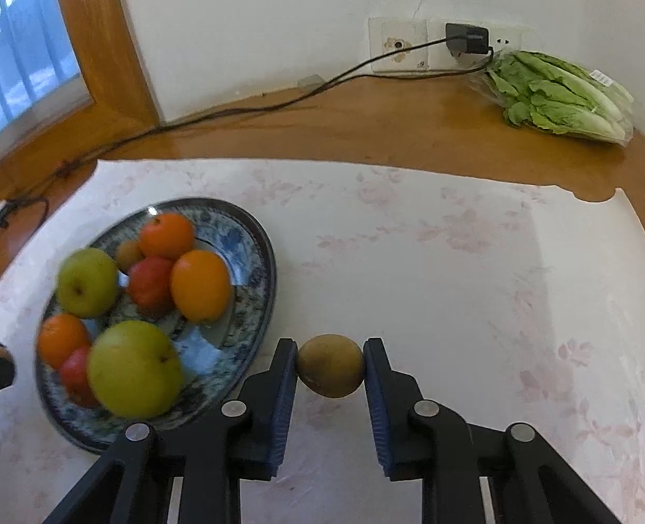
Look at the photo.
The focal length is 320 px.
Of the two, the spot at (x=522, y=22) and the spot at (x=243, y=217), the farther is the spot at (x=522, y=22).
The spot at (x=577, y=87) sits 9 in from the camera.
The nearer to the camera, of the spot at (x=196, y=214) and the spot at (x=336, y=367), is the spot at (x=336, y=367).
Measured from the camera, the spot at (x=473, y=171) is 9 in away.
